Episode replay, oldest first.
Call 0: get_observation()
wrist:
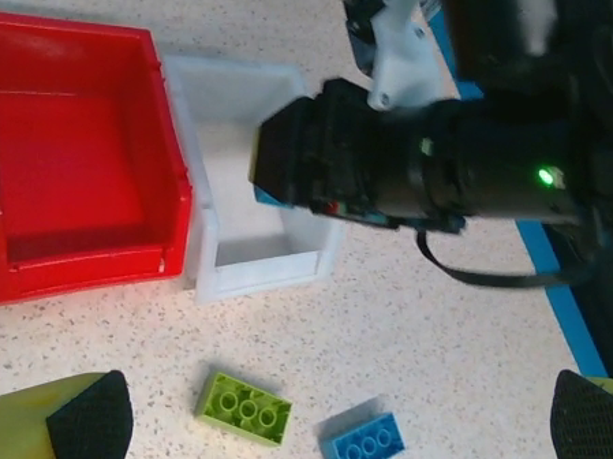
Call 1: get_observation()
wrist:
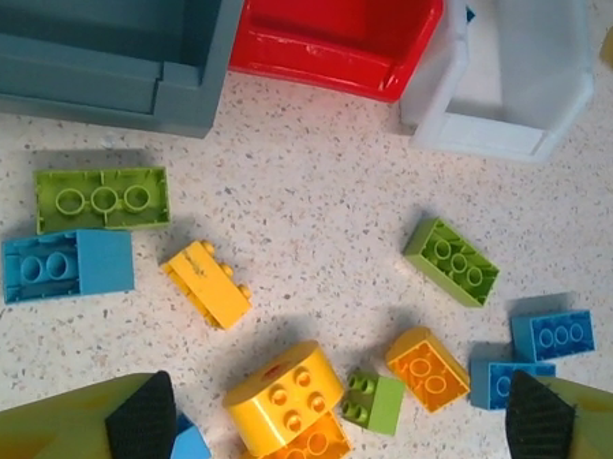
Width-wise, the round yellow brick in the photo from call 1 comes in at 0.059 metres.
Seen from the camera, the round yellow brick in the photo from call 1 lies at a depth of 0.277 metres.
